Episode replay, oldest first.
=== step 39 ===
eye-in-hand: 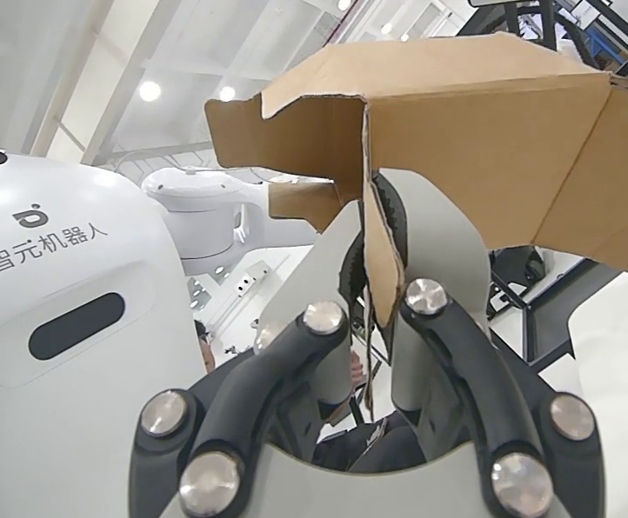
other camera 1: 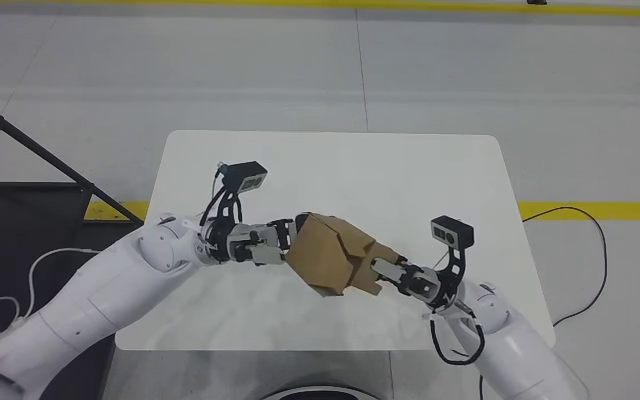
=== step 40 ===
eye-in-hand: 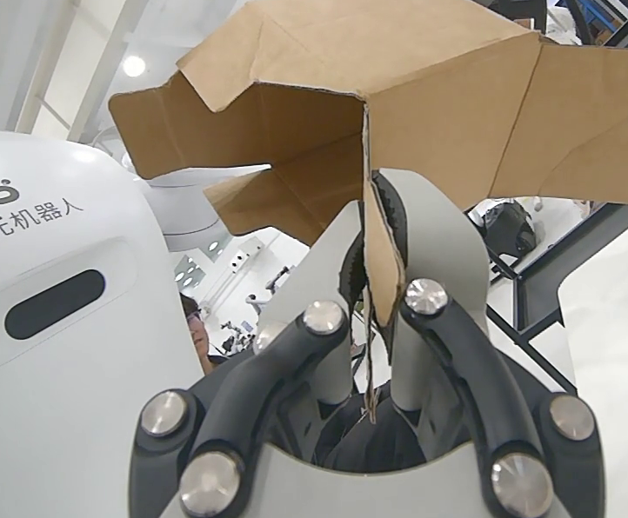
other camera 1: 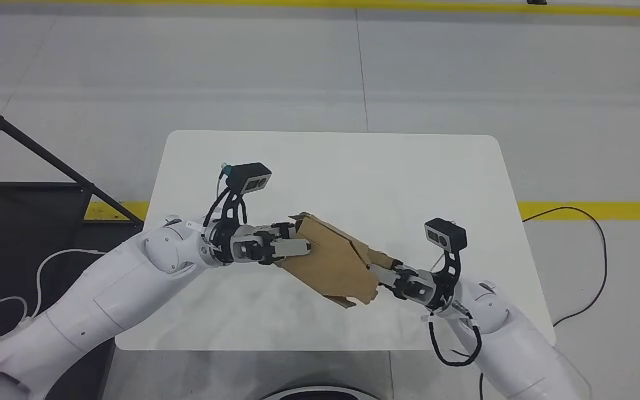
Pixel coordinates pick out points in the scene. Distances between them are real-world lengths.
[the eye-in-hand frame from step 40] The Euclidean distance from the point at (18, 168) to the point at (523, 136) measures 0.340 m.
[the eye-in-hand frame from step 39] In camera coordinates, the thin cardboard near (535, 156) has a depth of 0.160 m.
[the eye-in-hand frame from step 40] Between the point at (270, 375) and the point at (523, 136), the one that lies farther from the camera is the point at (523, 136).
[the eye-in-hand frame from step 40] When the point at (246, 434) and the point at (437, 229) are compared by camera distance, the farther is the point at (437, 229).
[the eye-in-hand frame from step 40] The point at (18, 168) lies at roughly 0.327 m from the camera.
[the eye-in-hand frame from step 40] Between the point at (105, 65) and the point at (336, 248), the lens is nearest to the point at (336, 248).
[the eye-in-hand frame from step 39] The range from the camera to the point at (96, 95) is 3.721 m.
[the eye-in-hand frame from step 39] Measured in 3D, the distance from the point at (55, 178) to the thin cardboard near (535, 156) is 0.358 m.
